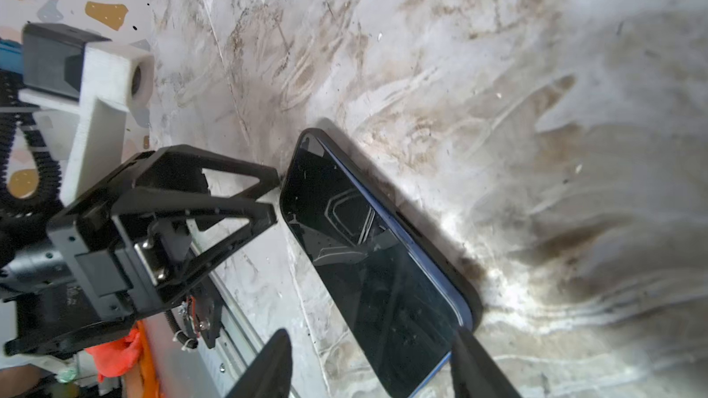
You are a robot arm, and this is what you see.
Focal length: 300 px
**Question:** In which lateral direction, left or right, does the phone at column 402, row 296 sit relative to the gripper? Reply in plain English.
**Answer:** To grasp the phone at column 402, row 296, the jaws have to slide right.

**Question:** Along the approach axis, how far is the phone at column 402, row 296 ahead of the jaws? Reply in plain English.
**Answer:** The gripper's remaining advance to be level with the phone at column 402, row 296 is 1.8 inches.

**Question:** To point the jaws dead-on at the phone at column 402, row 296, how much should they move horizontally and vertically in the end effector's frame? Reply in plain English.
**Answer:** The in-plane displacement from the gripper axis to the phone at column 402, row 296 amounts to 0.7 inches right and 1.2 inches down.

